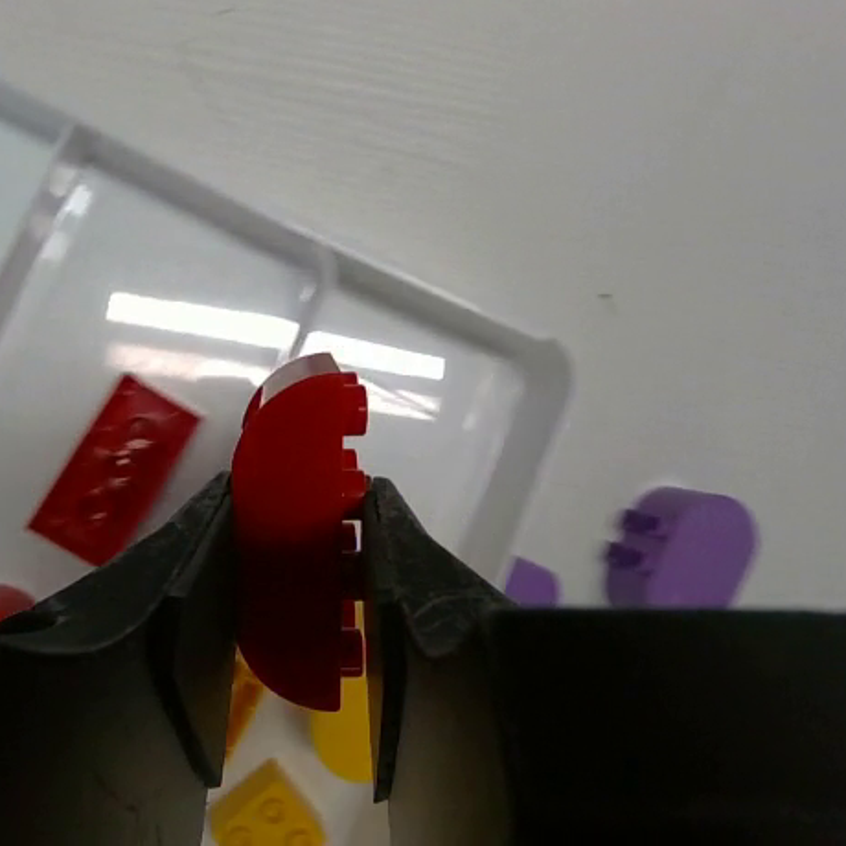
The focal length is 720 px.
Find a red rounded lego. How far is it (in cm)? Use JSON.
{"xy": [298, 451], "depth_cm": 12.4}
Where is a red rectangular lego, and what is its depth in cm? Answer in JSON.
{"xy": [114, 469], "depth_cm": 24.8}
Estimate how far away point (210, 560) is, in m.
0.102
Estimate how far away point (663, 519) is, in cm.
29.0
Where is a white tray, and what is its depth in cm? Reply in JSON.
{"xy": [537, 377], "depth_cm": 29.4}
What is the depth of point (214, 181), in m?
0.281
